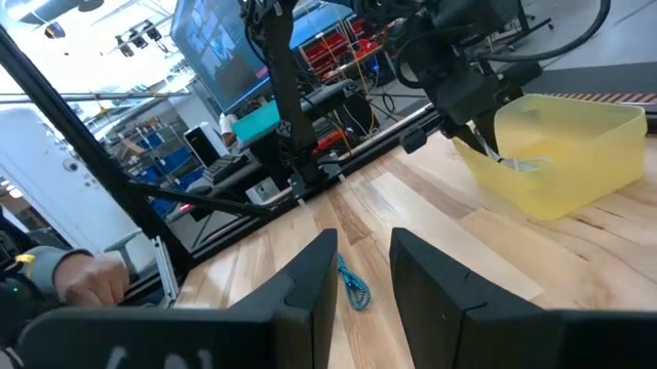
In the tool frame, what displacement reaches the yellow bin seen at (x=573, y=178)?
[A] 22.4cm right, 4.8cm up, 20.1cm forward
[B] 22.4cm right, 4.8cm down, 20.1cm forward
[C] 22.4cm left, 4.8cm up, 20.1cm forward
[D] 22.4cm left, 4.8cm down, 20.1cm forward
B

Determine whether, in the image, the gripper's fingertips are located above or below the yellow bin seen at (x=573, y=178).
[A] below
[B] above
A

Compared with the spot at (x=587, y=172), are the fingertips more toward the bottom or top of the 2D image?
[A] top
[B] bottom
B

